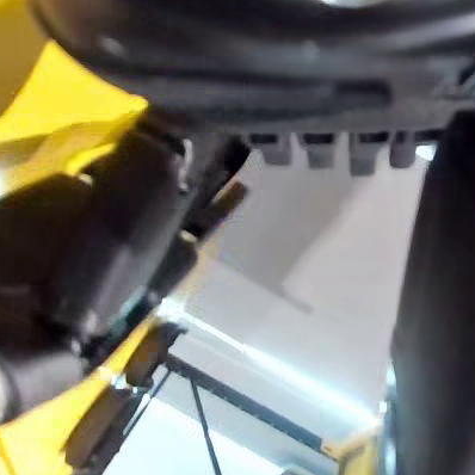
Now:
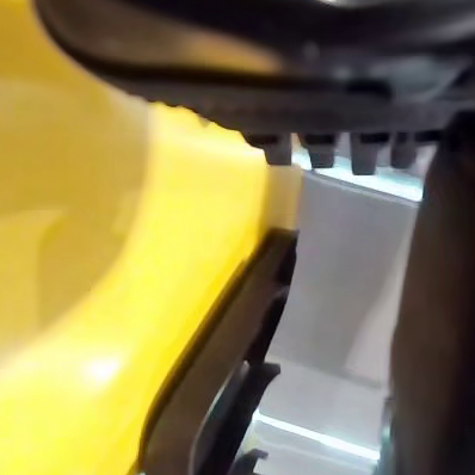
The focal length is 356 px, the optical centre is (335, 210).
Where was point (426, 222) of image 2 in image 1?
on the gripper
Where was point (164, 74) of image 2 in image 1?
on the gripper
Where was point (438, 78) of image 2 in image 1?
on the gripper
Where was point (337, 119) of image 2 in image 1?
on the gripper
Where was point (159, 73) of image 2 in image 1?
on the gripper
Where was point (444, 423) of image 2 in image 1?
on the gripper
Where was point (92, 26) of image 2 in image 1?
on the gripper
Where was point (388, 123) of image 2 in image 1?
on the gripper
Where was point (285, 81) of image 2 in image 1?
on the gripper
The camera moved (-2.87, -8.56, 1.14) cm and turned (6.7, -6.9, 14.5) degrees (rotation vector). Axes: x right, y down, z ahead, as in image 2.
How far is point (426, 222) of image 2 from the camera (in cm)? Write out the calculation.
Match in image 1: it moves with the camera, so can't triangulate
Estimated depth ≈ 6.6 cm
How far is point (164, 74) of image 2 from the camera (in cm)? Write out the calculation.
Match in image 1: it moves with the camera, so can't triangulate
Estimated depth ≈ 5.4 cm
